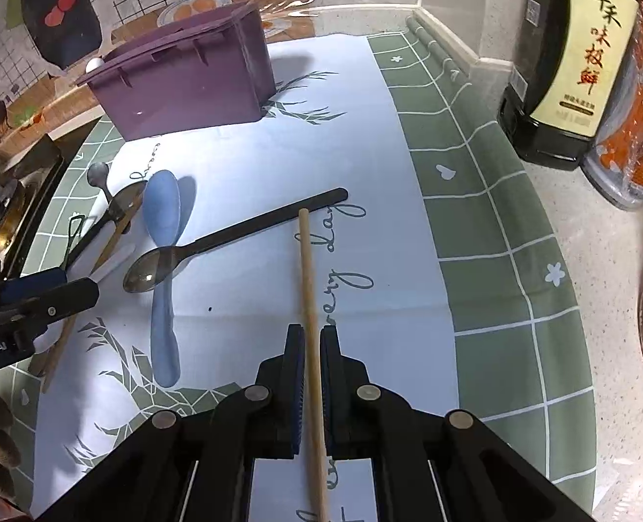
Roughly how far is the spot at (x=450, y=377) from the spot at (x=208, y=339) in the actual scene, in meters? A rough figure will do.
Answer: about 0.13 m
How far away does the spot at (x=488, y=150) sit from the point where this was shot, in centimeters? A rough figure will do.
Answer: about 18 cm
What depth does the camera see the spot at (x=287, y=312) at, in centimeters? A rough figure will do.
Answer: about 16 cm
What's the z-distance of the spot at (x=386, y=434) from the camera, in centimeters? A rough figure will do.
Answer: about 6 cm
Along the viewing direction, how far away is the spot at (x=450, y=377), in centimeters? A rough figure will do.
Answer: about 13 cm
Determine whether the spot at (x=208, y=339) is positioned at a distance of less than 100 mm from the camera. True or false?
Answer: false
